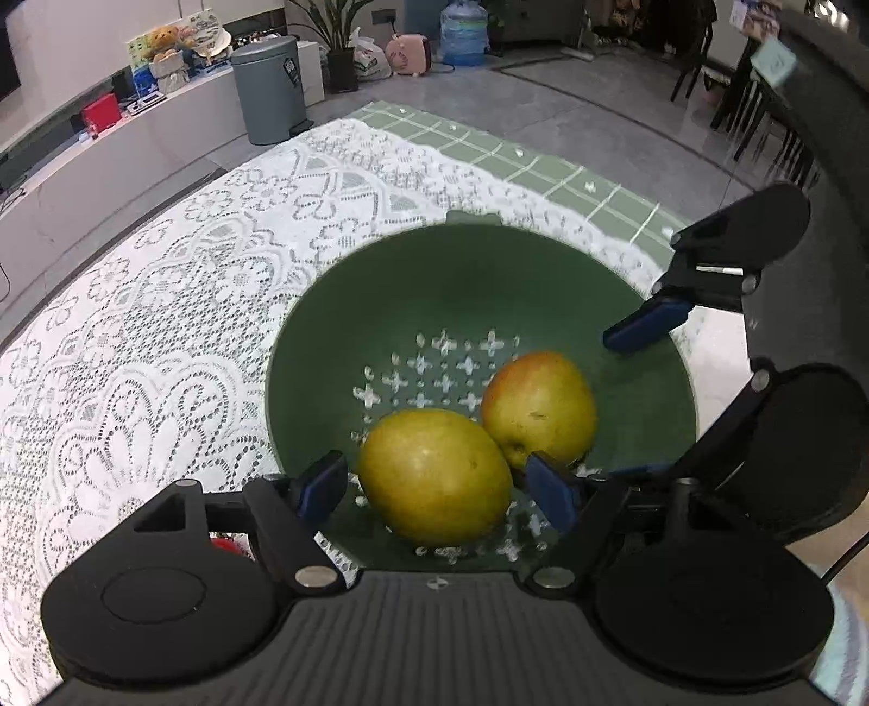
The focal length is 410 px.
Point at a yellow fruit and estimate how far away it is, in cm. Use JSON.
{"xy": [439, 481], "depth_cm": 15.5}
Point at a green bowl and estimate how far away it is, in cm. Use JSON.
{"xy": [417, 317], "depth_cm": 25.8}
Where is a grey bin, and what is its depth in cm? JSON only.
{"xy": [264, 67], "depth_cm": 103.1}
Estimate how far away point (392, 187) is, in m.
0.380
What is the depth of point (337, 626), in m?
0.048
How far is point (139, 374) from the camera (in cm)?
25.7
